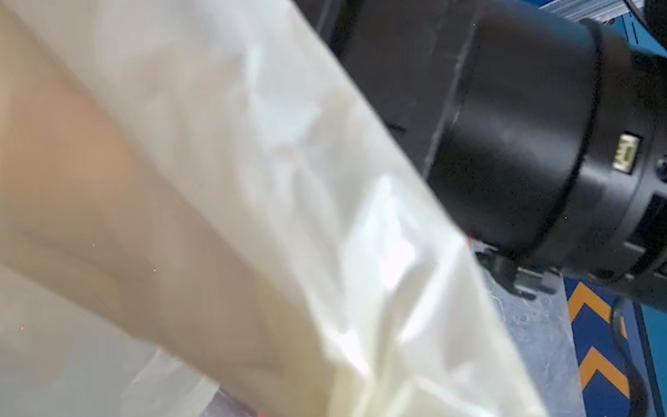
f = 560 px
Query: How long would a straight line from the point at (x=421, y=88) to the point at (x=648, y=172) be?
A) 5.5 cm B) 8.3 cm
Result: A
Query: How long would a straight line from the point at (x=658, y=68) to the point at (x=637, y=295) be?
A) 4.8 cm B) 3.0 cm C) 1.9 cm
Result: A
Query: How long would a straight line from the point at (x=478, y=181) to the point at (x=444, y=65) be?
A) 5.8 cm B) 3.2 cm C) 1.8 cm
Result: B
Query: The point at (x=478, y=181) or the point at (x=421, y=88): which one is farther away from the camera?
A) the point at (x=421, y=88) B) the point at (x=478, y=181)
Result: B
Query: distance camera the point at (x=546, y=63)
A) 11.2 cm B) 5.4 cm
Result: A
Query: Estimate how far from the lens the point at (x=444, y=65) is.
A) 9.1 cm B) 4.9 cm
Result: A
